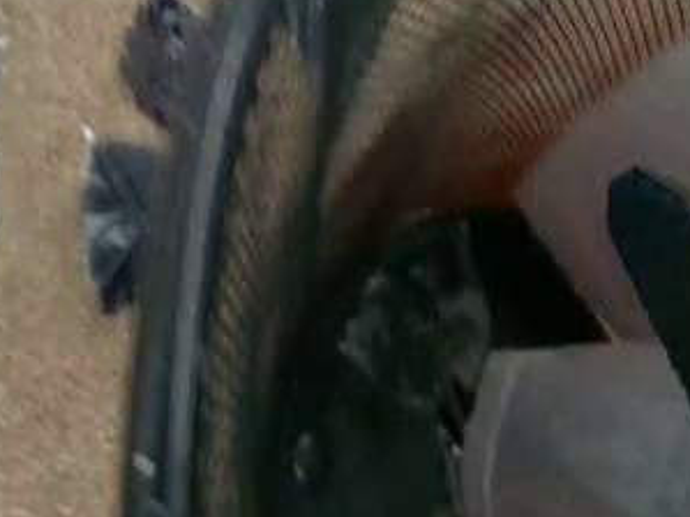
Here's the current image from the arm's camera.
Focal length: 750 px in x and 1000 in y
which nearer the spot at pixel (116, 144) or the spot at pixel (218, 86) = The spot at pixel (218, 86).
distance the spot at pixel (1, 474) to the spot at pixel (171, 462) = 25.8 cm.
farther from viewpoint the spot at pixel (213, 102) vs the spot at pixel (105, 257) = The spot at pixel (105, 257).
far object the spot at pixel (1, 474) vs the spot at pixel (171, 462) = The spot at pixel (1, 474).
Distance (the spot at pixel (105, 257), the spot at pixel (116, 144)) = 4.2 cm.
depth reading for the spot at pixel (125, 291) = 33.7 cm.
